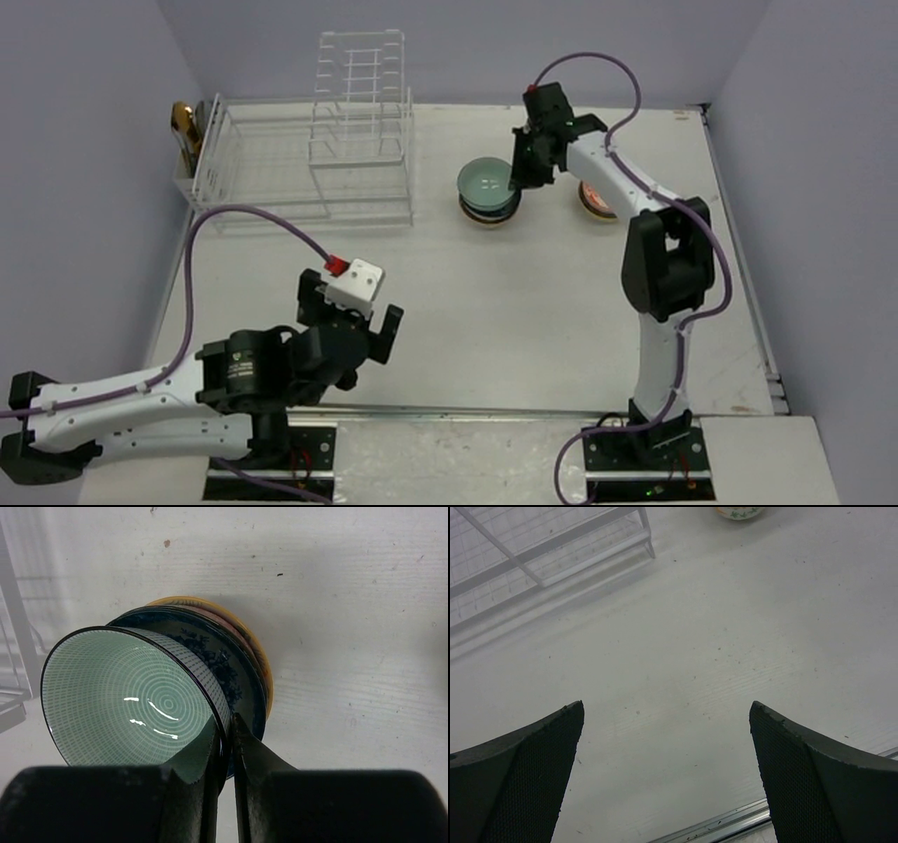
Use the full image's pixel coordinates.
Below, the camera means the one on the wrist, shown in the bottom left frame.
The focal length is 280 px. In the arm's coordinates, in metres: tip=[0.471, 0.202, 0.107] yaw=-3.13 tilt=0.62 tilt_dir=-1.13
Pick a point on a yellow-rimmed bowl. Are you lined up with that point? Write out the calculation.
Yellow-rimmed bowl: pixel (265, 670)
Going straight down, the gripper lands at: (229, 709)
Error right in the image ≈ 0.014 m
Error up in the image ≈ 0.015 m
Image right, in the arm's axes = (cos(yaw), sin(yaw)) = (cos(-3.13), sin(-3.13)) = (-1.000, -0.012)
Image up, in the arm's axes = (-sin(yaw), cos(yaw)) = (0.012, -1.000)
Move = error right × image right + error up × image up = 0.014 × (-1.000, -0.012) + 0.015 × (0.012, -1.000) = (-0.014, -0.015) m
New position = tip + move = (0.471, 0.202) + (-0.014, -0.015) = (0.457, 0.187) m
Distance to move = √((-0.014)² + (-0.015)²) = 0.021 m
Lined up (within 0.02 m)? 0.021 ≥ 0.02, so no
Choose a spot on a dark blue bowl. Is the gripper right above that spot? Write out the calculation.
Dark blue bowl: pixel (234, 657)
Going straight down, the gripper lands at: (229, 709)
Error right in the image ≈ 0.001 m
Error up in the image ≈ 0.028 m
Image right, in the arm's axes = (cos(yaw), sin(yaw)) = (cos(-3.13), sin(-3.13)) = (-1.000, -0.012)
Image up, in the arm's axes = (-sin(yaw), cos(yaw)) = (0.012, -1.000)
Move = error right × image right + error up × image up = 0.001 × (-1.000, -0.012) + 0.028 × (0.012, -1.000) = (-0.001, -0.028) m
New position = tip + move = (0.471, 0.202) + (-0.001, -0.028) = (0.470, 0.174) m
Distance to move = √((-0.001)² + (-0.028)²) = 0.028 m
Lined up (within 0.02 m)? 0.028 ≥ 0.02, so no
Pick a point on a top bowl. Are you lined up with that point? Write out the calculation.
Top bowl: pixel (133, 703)
Going straight down, the gripper lands at: (229, 709)
Error right in the image ≈ -0.065 m
Error up in the image ≈ -0.005 m (as if seen from straight overhead; perspective puts the point's pixel above the landing spot)
Image right, in the arm's axes = (cos(yaw), sin(yaw)) = (cos(-3.13), sin(-3.13)) = (-1.000, -0.012)
Image up, in the arm's axes = (-sin(yaw), cos(yaw)) = (0.012, -1.000)
Move = error right × image right + error up × image up = -0.065 × (-1.000, -0.012) + (-0.005) × (0.012, -1.000) = (0.065, 0.006) m
New position = tip + move = (0.471, 0.202) + (0.065, 0.006) = (0.536, 0.208) m
Distance to move = √(0.065² + 0.006²) = 0.065 m
Lined up (within 0.02 m)? 0.065 ≥ 0.02, so no
